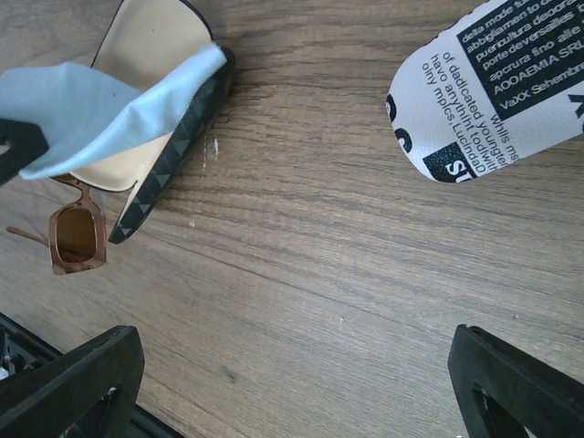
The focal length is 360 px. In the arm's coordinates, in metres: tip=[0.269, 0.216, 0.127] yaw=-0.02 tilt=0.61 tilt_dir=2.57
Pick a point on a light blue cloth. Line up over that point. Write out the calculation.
Light blue cloth: at (92, 118)
Spot straight below the gripper: (404, 257)
Gap right in the image ≈ -0.151 m
Gap up in the image ≈ 0.076 m
Image right, in the arm's axes = (cos(yaw), sin(yaw)) = (cos(-0.02), sin(-0.02)) = (1.000, -0.020)
Image up, in the arm's axes = (-sin(yaw), cos(yaw)) = (0.020, 1.000)
Move = gap right * image right + gap up * image up = -0.151 * (1.000, -0.020) + 0.076 * (0.020, 1.000) = (-0.149, 0.079) m
Target = tip + move = (0.269, 0.216) + (-0.149, 0.079) = (0.120, 0.295) m
Distance to move = sqrt((-0.149)^2 + 0.079^2) = 0.169 m
Lined up already (within 0.02 m)? 0.169 >= 0.02, so no
